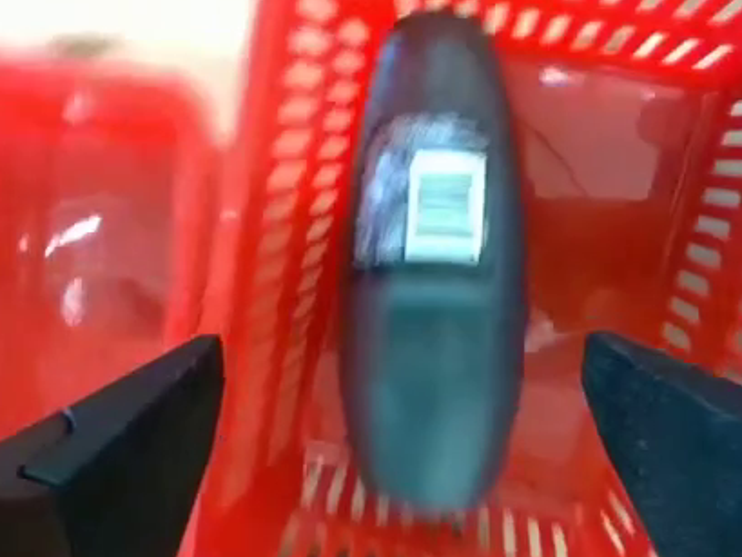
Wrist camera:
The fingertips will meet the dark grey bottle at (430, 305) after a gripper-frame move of 0.4 centimetres right, 0.3 centimetres up and 2.2 centimetres forward.
